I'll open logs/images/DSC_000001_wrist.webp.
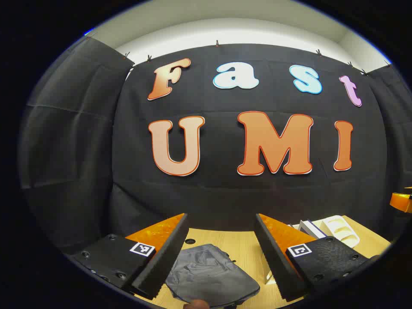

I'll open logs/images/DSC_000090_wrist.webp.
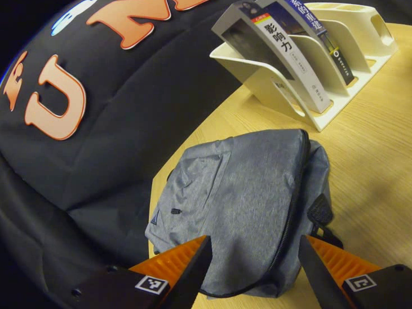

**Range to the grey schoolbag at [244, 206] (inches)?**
~7.5 in.

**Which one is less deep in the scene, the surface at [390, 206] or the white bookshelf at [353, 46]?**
The surface at [390, 206].

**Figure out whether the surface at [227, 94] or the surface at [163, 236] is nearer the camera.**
The surface at [163, 236].

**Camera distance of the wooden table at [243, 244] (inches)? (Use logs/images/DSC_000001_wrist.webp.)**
~21.0 in.

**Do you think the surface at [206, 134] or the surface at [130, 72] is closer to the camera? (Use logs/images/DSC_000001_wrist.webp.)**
The surface at [206, 134].

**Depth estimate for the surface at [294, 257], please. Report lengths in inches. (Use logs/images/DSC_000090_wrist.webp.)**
~5.4 in.

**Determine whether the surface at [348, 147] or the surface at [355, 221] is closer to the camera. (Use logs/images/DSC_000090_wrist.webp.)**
The surface at [355, 221].

